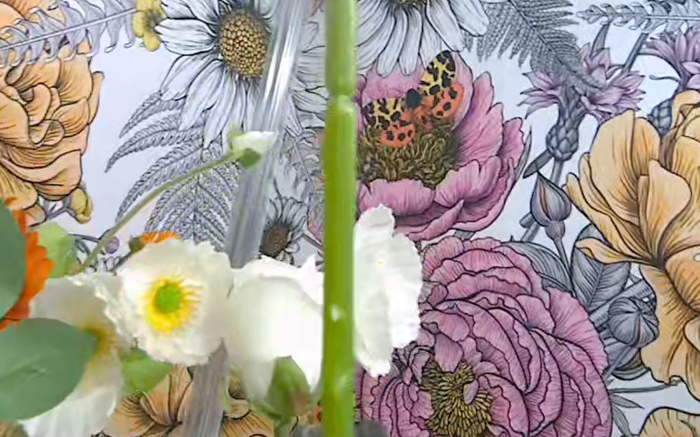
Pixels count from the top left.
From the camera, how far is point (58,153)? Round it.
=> 69cm
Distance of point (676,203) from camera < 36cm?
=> no
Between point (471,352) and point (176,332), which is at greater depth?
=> point (471,352)
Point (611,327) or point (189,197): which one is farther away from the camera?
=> point (189,197)
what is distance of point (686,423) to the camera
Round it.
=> 69cm
